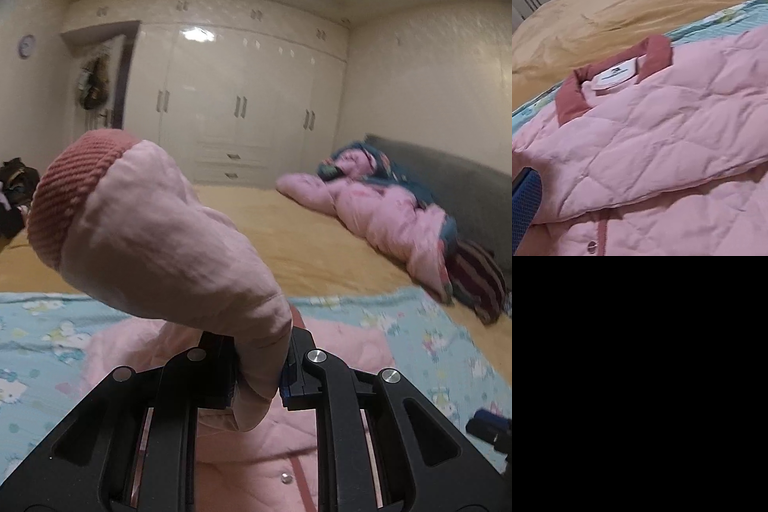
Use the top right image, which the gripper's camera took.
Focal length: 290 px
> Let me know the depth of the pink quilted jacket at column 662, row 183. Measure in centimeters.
Approx. 28.0 centimeters
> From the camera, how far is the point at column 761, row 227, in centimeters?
Approx. 21.7 centimeters
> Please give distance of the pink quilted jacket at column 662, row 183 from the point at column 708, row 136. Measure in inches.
Approx. 2.6 inches
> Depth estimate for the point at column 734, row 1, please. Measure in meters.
Approx. 0.519 meters
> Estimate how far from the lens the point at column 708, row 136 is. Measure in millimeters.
Approx. 286 millimeters
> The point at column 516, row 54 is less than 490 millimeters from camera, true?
No
